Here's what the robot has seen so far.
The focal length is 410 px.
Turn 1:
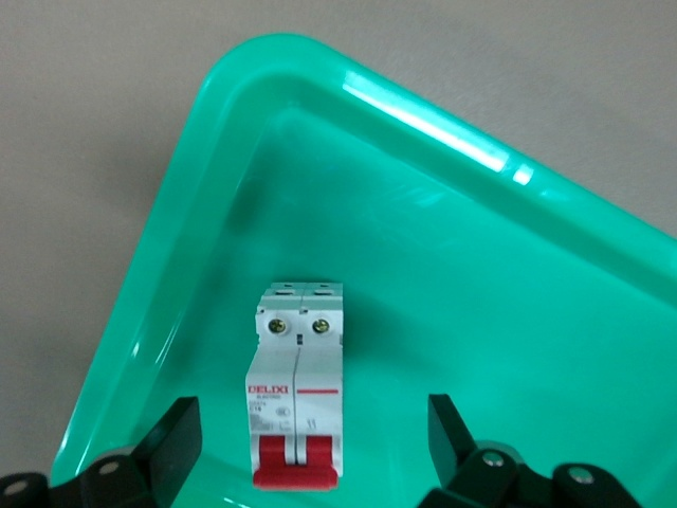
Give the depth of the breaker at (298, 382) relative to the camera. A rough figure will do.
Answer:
Roughly 146 mm.
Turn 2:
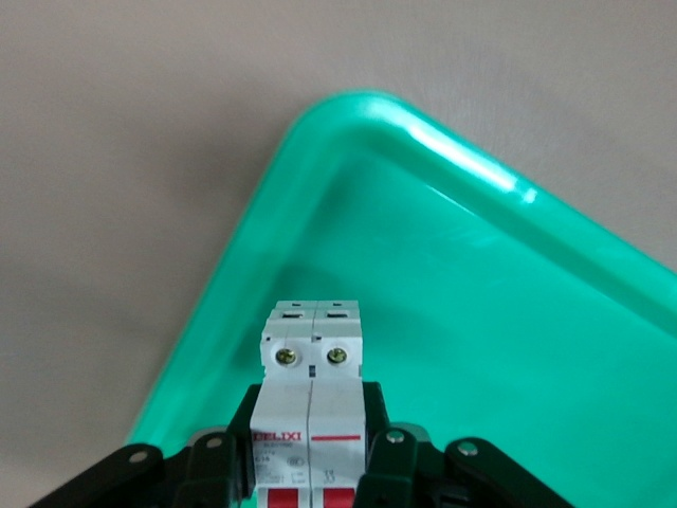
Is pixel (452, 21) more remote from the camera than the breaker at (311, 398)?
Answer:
yes
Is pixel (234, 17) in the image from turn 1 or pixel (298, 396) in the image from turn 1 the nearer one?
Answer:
Pixel (298, 396) in the image from turn 1.
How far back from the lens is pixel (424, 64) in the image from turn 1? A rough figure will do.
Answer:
Its depth is about 182 mm.
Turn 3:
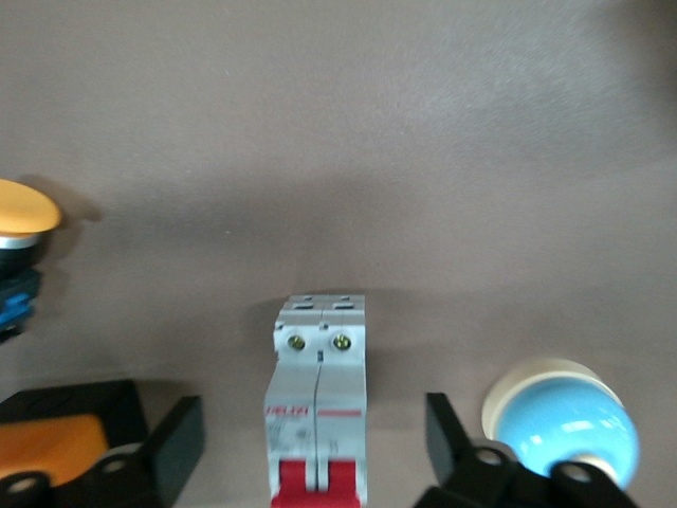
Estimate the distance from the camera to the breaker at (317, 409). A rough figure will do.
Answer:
Maybe 141 mm.
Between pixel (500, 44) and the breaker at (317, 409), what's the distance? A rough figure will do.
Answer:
About 161 mm apart.
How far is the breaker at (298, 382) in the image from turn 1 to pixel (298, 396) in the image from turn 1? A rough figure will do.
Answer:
5 mm
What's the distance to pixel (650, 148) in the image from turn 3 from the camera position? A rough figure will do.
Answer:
Depth: 175 mm.
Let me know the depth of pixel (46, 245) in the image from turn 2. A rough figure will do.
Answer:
Looks like 221 mm.
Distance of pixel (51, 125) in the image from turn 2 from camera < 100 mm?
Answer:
no
